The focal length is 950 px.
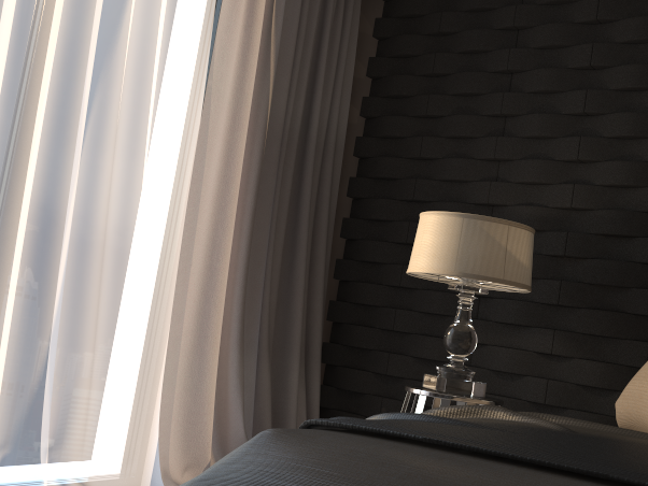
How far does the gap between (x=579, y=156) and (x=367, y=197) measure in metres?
1.11

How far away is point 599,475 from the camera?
1.52 meters

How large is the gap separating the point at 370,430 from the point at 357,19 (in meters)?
3.19

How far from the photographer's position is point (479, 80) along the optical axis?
4158mm

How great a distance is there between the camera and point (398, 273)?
427 cm

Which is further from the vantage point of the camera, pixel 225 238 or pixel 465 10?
pixel 465 10

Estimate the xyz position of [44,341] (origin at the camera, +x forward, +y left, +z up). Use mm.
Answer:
(3253, 915, -324)

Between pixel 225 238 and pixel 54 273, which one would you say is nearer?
pixel 54 273

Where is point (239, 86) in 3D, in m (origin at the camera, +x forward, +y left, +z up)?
(3.98, 0.35, 0.65)

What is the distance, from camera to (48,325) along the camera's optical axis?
3256 mm

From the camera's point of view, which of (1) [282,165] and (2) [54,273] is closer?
(2) [54,273]

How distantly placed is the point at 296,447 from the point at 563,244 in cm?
223

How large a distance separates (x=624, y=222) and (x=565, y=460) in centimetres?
218

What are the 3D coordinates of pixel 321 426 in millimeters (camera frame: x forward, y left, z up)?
(2004, 4, -385)

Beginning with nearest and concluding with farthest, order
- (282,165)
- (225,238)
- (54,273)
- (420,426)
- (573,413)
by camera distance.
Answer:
(420,426)
(54,273)
(573,413)
(225,238)
(282,165)

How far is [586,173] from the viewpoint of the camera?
12.4ft

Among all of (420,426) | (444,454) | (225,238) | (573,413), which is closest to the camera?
(444,454)

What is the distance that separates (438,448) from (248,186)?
7.81 ft

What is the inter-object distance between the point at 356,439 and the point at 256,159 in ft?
7.59

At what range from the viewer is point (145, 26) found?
11.7 feet

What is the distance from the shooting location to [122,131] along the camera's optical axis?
3.54 metres

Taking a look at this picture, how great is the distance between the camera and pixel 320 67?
4421mm

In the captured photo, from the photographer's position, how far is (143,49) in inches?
140
